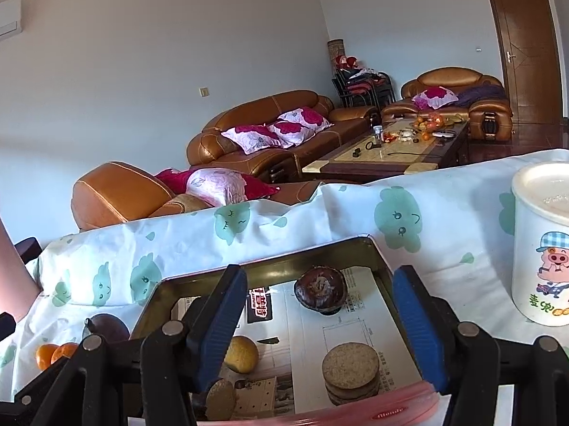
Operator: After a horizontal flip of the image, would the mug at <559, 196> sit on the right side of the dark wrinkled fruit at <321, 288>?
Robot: no
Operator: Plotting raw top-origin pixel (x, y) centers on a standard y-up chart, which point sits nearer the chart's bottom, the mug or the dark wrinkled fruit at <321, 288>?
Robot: the mug
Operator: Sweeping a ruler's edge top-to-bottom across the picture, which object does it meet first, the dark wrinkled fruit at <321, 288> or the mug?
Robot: the mug
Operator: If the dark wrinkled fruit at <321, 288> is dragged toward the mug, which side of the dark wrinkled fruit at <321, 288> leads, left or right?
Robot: right
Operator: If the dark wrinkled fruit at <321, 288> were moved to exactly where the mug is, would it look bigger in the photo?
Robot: yes
